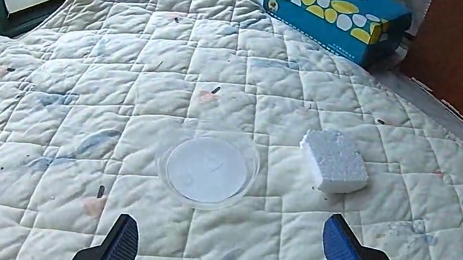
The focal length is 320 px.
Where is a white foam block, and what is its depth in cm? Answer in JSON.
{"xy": [336, 165], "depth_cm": 28.4}
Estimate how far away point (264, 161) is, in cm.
31.4
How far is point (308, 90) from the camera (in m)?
0.395
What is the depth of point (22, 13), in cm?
46.0
